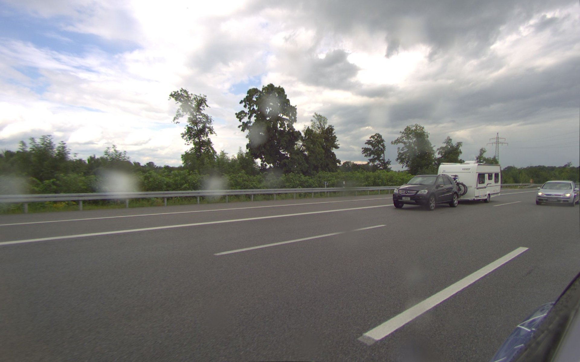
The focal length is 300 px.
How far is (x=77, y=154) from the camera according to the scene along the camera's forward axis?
1913 cm

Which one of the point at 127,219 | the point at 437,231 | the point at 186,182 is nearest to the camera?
the point at 437,231

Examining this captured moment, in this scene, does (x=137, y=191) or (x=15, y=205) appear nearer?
(x=15, y=205)

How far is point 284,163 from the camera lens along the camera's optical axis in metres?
31.7

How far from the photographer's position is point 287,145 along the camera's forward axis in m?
30.2

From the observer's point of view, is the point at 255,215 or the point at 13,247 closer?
the point at 13,247

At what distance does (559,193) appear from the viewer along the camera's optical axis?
1756 centimetres

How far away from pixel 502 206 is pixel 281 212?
1221 centimetres

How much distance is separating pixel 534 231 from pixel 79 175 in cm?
2377

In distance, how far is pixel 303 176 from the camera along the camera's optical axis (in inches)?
1075

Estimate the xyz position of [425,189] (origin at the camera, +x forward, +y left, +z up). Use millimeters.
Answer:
(14805, -6859, -569)

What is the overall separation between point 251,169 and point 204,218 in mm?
17637

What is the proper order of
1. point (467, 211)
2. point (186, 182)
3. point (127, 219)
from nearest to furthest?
point (127, 219), point (467, 211), point (186, 182)

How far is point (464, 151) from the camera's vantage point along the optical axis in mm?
73275

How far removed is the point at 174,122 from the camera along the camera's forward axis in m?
30.2

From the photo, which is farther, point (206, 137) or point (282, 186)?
point (206, 137)

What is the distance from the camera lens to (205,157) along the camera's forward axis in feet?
102

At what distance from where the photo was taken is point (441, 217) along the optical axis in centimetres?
1140

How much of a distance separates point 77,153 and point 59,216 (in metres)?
9.23

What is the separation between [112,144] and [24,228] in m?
13.6

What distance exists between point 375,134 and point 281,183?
43.3m

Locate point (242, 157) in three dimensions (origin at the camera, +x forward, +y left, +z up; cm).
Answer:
(2802, 407, 179)

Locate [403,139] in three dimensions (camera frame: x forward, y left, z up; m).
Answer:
(69.65, -27.32, 8.53)
